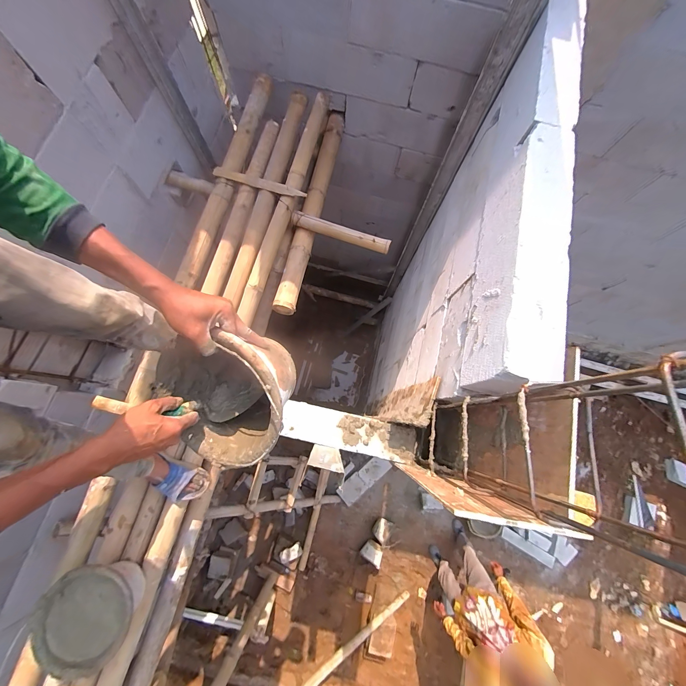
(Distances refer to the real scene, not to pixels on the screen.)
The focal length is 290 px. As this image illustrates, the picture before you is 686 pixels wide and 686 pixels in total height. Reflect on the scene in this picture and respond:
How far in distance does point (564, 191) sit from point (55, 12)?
135.6 centimetres

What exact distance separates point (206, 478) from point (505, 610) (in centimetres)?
225.1

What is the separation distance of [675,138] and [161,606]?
105.03 inches

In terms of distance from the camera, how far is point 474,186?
37.19 inches

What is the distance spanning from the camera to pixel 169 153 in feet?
4.09

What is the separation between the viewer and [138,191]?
115.8cm

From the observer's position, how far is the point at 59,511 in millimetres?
1200

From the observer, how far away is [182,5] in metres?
1.15

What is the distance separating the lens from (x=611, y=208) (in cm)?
163.2

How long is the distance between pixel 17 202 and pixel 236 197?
3.363 ft

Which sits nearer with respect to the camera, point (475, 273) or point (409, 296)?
point (475, 273)

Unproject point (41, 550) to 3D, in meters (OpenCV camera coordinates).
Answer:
(-1.119, 0.770, 1.085)

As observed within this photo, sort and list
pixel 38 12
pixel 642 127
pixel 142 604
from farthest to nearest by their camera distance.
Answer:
pixel 642 127
pixel 142 604
pixel 38 12

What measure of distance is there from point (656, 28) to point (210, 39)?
174.4 cm

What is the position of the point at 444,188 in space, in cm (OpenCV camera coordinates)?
(48.2, -73.8, 139.5)

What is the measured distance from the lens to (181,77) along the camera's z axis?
3.930 ft

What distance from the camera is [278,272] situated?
4.449ft

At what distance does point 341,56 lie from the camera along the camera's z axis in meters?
1.26

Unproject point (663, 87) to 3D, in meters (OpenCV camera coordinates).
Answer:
(1.173, -0.932, 1.069)

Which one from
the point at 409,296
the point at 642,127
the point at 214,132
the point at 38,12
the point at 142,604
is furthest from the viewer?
the point at 409,296

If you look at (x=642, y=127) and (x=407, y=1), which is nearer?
(x=407, y=1)

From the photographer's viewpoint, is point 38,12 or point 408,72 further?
point 408,72

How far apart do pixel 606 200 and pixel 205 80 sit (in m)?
2.14
